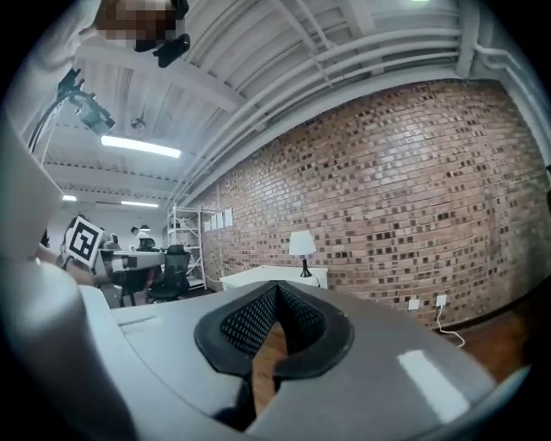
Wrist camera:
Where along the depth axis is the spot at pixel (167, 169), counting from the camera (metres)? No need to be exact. 2.70
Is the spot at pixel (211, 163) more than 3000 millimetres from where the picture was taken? no
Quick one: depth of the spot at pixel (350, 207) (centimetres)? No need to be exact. 103
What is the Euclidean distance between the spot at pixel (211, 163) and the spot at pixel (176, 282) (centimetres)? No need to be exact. 211
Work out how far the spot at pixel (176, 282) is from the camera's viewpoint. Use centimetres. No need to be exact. 155
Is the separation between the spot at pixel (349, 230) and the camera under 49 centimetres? no
